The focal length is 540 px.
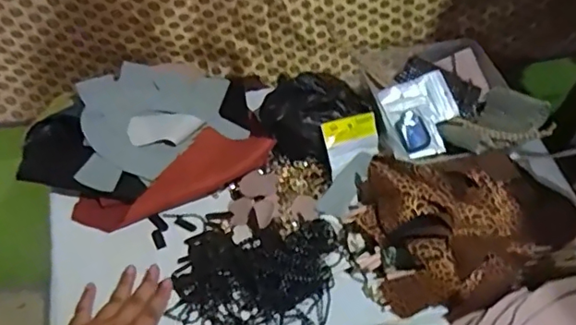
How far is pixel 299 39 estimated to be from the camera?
2.840ft

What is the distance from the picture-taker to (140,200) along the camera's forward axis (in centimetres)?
67.7

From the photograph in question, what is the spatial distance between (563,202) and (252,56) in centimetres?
50.0

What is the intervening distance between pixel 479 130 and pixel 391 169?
161mm

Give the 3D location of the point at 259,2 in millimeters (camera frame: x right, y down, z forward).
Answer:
(-41, -234, 790)

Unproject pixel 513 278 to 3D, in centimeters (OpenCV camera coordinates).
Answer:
(26.4, 13.5, 63.3)

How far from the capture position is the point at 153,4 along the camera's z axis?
753mm

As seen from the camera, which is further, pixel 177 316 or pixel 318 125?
pixel 318 125

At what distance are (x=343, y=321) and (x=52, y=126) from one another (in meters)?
0.449

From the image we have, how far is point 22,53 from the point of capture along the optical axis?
31.18 inches

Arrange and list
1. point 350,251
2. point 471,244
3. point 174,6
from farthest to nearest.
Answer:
point 174,6 > point 350,251 > point 471,244

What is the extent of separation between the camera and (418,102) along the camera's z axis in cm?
74.6

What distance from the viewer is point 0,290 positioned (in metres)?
1.391

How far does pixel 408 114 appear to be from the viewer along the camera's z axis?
0.745m

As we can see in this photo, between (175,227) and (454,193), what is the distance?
34.6 cm

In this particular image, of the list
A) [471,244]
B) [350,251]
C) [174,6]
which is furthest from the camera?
[174,6]

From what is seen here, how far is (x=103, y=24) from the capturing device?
77.4 centimetres

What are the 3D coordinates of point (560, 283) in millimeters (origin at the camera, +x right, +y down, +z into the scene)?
(304, 135, 603)

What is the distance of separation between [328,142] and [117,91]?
31.0 centimetres

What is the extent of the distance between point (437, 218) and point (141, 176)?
1.229ft

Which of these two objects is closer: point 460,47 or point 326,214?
point 326,214

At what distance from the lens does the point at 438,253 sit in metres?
0.613
